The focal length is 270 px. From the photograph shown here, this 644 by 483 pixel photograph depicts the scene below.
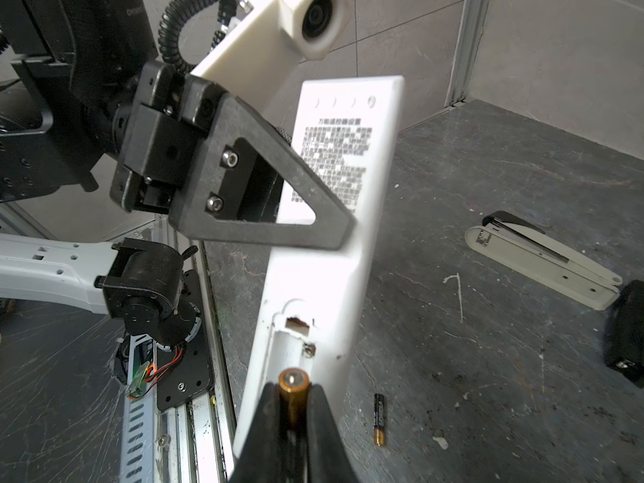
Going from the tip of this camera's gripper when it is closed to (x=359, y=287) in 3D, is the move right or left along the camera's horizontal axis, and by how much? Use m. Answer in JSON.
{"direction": "right", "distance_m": 0.026}

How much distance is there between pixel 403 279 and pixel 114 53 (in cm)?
37.7

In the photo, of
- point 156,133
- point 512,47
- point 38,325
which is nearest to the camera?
point 156,133

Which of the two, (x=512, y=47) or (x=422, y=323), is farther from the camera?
(x=512, y=47)

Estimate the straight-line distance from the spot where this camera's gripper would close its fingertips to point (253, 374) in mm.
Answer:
46

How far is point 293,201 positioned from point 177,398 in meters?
0.32

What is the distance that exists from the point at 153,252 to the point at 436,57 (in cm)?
74.1

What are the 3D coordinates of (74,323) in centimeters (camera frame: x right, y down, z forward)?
(-42.2, 13.1, 41.8)

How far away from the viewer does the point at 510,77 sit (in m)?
0.64

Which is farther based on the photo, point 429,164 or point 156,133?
point 429,164

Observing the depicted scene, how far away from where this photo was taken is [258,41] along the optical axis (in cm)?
13.7

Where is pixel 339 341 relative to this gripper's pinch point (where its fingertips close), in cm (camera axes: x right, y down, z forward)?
(1.8, -1.0, 2.3)

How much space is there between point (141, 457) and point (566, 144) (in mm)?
799

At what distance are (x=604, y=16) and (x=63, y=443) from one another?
3.213 ft

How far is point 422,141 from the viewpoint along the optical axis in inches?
24.40

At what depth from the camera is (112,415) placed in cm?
32.0

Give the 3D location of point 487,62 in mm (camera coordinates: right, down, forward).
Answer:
(379, -390, 672)

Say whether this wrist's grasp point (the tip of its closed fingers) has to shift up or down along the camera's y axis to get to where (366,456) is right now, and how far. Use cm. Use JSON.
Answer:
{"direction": "down", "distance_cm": 14.9}

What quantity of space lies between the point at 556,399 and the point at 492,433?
0.241 ft

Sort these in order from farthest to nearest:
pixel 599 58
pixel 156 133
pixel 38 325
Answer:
pixel 599 58 > pixel 38 325 > pixel 156 133

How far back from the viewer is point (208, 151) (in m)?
0.12

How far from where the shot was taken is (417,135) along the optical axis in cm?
63.7

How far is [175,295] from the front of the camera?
1.000 feet

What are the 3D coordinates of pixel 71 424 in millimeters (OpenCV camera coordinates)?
(-323, 222, 317)

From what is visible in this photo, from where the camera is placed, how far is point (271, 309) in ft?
0.42

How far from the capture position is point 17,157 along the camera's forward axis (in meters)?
0.15
